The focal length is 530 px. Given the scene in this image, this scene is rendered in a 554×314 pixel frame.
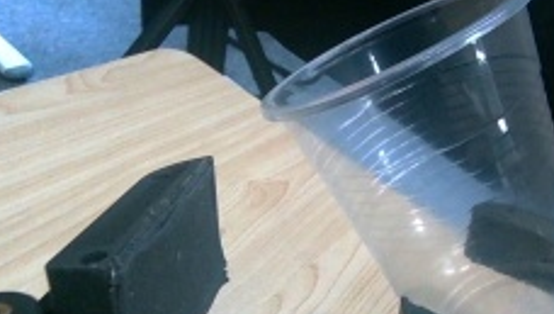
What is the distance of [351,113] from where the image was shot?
108 millimetres

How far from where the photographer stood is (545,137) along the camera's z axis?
11.3 cm

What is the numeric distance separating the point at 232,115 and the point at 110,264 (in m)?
0.373

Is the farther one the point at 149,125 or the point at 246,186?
the point at 149,125

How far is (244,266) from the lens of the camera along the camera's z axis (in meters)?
0.323

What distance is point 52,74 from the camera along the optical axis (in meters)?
1.458

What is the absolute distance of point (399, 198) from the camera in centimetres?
11.6

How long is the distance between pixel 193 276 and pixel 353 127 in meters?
0.045

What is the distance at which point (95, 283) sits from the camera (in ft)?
0.223

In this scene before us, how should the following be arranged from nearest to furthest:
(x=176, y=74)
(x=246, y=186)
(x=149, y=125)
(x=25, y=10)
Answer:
(x=246, y=186), (x=149, y=125), (x=176, y=74), (x=25, y=10)

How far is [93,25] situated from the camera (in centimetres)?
167.9

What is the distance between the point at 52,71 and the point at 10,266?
4.164 ft

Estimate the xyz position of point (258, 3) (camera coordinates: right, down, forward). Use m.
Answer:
(-0.044, -0.426, 1.517)

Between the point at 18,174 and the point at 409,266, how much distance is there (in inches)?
11.53

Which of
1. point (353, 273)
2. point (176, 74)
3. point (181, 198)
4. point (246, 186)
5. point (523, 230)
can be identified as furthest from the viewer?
point (176, 74)

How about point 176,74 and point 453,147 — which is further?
point 176,74

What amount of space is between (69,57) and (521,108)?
156.3 cm

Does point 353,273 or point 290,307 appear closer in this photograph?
point 290,307

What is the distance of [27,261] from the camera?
0.994ft

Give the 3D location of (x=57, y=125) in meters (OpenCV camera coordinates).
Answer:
(-0.147, -0.021, 0.392)

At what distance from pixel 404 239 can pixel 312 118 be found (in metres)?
0.037

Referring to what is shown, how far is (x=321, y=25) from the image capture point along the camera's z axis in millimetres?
1405

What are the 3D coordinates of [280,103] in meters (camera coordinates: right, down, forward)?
(0.001, -0.013, 0.131)
